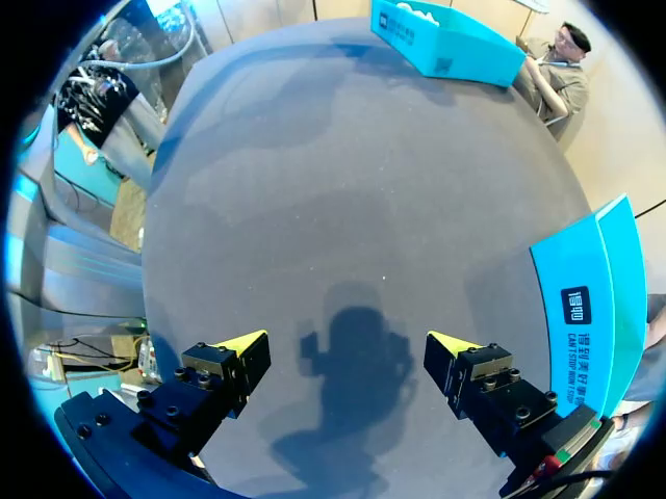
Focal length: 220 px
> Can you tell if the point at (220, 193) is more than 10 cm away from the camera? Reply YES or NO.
YES
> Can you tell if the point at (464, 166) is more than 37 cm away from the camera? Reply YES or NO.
NO
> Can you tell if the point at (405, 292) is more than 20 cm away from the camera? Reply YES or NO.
YES
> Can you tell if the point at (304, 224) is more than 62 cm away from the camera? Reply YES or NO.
NO
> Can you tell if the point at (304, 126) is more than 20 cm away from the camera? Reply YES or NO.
YES
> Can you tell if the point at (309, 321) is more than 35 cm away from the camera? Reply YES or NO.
NO
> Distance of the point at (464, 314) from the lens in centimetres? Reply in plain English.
The range from the camera to the point at (464, 314) is 24.3 cm.
